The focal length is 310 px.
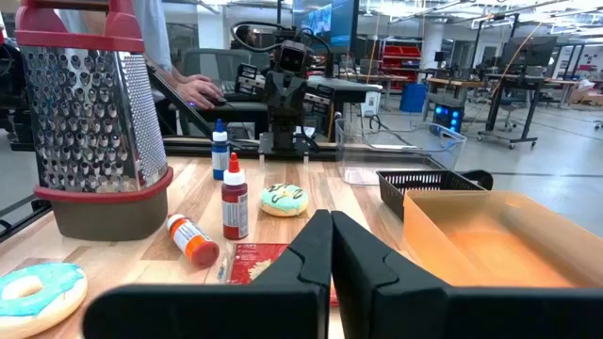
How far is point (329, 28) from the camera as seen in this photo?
1108 mm

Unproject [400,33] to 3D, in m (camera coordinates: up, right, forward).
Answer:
(2.302, 1.659, 5.121)

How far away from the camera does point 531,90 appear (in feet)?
13.876

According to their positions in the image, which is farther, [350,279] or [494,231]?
[494,231]

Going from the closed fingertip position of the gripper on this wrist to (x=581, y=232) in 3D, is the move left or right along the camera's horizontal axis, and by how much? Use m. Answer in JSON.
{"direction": "right", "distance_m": 0.330}

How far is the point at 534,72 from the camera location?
13.047ft

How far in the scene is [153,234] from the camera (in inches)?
16.74

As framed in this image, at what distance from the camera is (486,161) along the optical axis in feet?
11.737

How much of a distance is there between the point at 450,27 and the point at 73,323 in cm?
577.6

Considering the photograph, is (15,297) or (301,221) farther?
(301,221)

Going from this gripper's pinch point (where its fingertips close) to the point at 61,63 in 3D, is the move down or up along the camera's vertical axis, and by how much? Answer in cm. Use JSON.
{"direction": "up", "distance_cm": 13.5}

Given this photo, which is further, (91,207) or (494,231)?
(494,231)

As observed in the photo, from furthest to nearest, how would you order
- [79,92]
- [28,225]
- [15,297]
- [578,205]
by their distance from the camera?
[578,205]
[28,225]
[79,92]
[15,297]

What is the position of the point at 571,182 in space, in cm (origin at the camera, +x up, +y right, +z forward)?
(-11.8, 272.4, 307.2)

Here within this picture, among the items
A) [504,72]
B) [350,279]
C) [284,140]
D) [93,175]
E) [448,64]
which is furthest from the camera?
[448,64]

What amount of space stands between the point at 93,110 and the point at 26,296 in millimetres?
198

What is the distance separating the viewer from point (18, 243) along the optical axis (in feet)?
1.280

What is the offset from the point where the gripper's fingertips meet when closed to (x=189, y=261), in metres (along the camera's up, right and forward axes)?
(-0.093, -0.148, 0.267)

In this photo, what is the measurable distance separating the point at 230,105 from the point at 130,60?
2.439ft

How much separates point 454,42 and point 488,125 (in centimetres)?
142.9

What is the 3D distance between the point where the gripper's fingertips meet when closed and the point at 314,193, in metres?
0.481

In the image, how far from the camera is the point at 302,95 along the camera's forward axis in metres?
0.562

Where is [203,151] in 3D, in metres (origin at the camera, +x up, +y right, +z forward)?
(0.048, -0.243, 0.752)

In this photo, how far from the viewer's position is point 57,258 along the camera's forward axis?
367 millimetres

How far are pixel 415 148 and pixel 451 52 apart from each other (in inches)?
201.50

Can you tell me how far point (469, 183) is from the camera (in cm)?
54.6

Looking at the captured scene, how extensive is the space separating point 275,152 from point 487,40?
17.744ft
